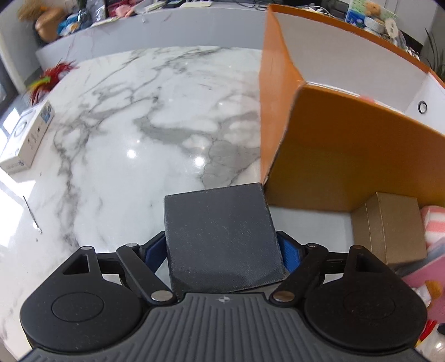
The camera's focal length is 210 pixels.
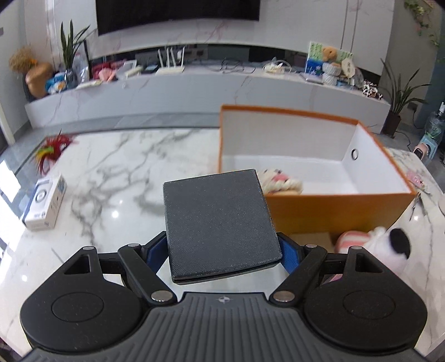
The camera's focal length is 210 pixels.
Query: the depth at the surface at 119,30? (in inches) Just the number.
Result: 44.7
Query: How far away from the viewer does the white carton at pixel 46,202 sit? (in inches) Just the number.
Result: 11.1
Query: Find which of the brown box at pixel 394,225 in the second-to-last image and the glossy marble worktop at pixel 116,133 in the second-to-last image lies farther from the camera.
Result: glossy marble worktop
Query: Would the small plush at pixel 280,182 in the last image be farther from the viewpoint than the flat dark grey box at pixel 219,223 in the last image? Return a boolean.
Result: true
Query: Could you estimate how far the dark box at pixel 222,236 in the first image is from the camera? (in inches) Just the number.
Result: 4.8
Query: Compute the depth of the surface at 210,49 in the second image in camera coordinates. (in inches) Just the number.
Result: 53.0
